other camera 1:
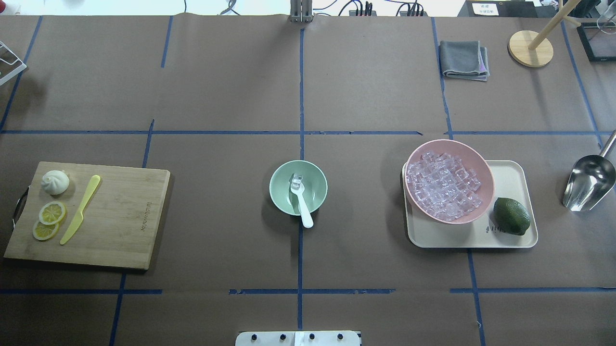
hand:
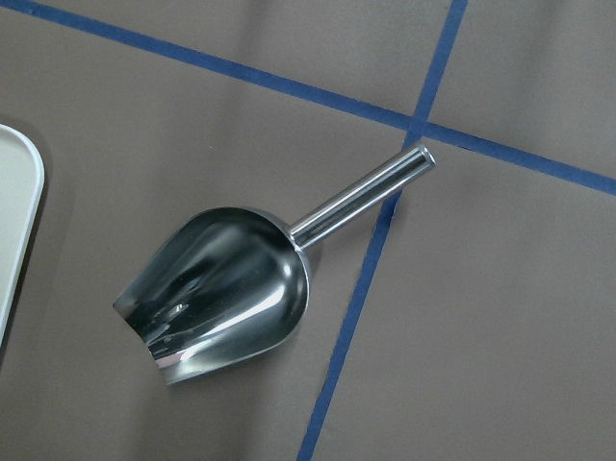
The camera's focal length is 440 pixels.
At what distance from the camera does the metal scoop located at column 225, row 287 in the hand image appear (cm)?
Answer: 29.2 cm.
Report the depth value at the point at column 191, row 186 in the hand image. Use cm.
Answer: 31.8 cm.
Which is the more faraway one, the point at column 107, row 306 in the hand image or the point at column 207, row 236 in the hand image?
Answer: The point at column 107, row 306 in the hand image.
